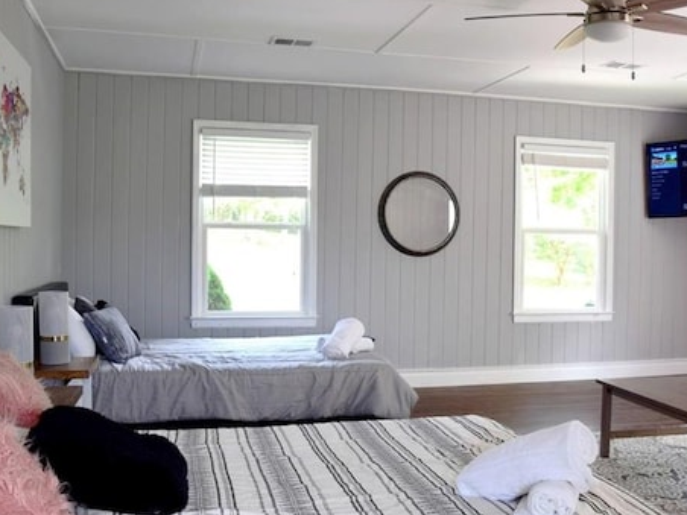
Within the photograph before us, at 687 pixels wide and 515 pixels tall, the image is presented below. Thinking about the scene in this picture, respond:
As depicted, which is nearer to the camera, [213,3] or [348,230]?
[213,3]

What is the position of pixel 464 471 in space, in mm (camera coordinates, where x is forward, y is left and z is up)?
(2177, -368, -652)

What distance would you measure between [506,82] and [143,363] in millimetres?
3675

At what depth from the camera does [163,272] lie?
19.5 ft

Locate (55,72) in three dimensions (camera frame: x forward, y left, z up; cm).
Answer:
(532, 207, 133)

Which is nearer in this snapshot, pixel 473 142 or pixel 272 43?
pixel 272 43

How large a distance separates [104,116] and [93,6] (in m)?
1.73

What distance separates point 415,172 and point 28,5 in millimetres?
3336

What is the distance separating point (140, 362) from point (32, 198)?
117 centimetres

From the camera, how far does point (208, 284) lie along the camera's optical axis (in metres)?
6.07

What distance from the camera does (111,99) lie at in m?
5.86

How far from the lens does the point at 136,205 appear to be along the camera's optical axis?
591cm

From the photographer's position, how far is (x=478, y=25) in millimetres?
4372

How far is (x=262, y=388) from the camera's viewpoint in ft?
14.4

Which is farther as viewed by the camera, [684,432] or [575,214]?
[575,214]

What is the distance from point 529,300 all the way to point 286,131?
273cm

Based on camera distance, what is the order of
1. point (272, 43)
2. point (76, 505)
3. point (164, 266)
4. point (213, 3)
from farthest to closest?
point (164, 266) > point (272, 43) > point (213, 3) > point (76, 505)

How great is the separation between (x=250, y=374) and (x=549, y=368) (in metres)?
3.41

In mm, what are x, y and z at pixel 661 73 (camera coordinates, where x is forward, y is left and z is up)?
(5509, -2489, 1438)

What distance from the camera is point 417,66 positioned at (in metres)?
5.46

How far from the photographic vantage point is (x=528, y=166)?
6.64 meters

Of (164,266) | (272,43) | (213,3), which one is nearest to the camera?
(213,3)

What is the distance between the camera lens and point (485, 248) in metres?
6.54
